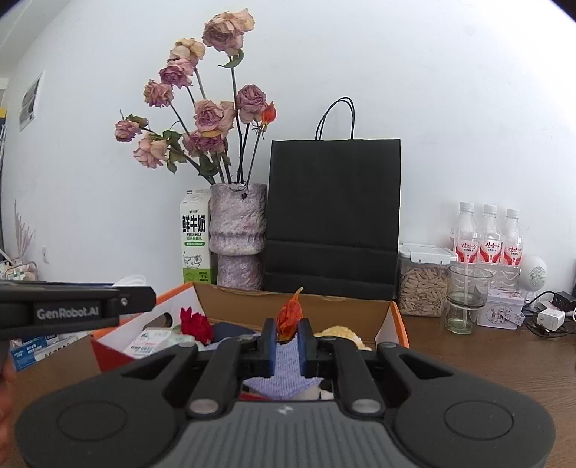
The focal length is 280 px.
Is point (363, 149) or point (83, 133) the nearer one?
point (363, 149)

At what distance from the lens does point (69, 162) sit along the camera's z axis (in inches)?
35.27

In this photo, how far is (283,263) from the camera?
0.533m

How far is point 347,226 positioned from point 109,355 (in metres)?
0.421

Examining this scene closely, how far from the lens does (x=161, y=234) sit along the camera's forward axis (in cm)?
76.6

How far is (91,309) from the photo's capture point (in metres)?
0.095

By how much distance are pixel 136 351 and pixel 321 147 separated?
44.9 centimetres

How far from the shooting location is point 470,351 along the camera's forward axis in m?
0.327

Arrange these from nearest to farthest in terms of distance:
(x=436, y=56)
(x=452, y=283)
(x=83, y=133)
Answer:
(x=452, y=283) < (x=436, y=56) < (x=83, y=133)

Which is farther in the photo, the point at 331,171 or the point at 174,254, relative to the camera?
the point at 174,254

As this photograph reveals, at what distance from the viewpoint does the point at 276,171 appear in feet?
1.729

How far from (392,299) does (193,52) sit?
0.616 metres

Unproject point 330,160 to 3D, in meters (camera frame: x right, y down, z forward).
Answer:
(0.078, -0.137, 0.498)

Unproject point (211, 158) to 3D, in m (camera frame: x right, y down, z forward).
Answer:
(-0.168, -0.169, 0.580)

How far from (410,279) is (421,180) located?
222mm

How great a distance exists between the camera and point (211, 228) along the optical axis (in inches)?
22.67

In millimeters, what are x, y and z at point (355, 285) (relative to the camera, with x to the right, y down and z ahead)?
(125, 94, 493)

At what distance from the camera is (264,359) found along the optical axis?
8.6 centimetres

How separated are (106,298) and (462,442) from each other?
0.447 feet

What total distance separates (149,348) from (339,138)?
1.741 feet

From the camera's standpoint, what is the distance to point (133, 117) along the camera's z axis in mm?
525

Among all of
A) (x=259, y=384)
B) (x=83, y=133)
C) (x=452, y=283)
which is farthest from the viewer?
(x=83, y=133)

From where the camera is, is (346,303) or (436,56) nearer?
(346,303)
